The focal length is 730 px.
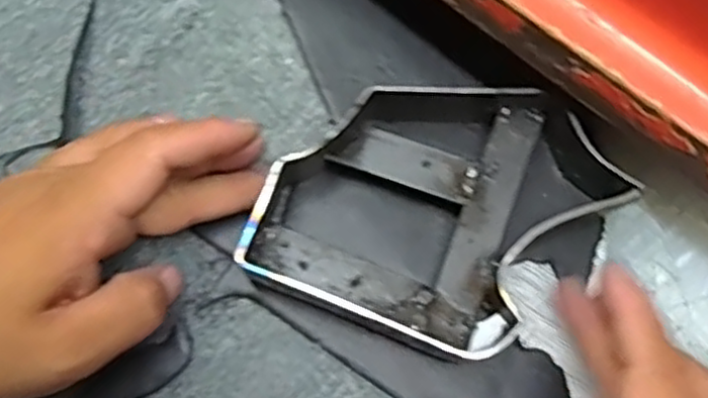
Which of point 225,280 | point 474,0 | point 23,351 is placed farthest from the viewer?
point 225,280

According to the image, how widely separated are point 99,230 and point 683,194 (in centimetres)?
23.9

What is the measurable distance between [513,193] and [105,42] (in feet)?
0.630

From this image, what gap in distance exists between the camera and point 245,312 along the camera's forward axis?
29.7 cm

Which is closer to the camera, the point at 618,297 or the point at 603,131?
the point at 618,297

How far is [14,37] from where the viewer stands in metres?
0.328

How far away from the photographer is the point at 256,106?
0.322 m

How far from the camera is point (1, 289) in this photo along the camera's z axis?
0.770ft

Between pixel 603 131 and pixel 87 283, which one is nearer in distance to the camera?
pixel 87 283

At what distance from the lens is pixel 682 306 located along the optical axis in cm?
30.2

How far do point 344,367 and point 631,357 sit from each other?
0.363 feet

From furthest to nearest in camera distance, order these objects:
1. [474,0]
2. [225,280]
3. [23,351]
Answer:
1. [225,280]
2. [474,0]
3. [23,351]

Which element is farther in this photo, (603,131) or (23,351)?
(603,131)

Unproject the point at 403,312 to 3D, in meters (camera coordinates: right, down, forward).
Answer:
(0.019, 0.043, 0.278)

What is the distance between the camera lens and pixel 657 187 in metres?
0.315

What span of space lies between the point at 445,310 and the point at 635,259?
90mm

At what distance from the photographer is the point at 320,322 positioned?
11.60 inches

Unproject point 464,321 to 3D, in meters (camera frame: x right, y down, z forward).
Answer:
(0.042, 0.047, 0.278)

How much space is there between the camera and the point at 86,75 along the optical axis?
32.1cm

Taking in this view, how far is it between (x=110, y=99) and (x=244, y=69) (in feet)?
0.198

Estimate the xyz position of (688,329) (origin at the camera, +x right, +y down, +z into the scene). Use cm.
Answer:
(13.7, 5.4, 29.9)

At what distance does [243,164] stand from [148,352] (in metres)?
0.085

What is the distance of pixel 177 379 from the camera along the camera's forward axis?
0.948ft
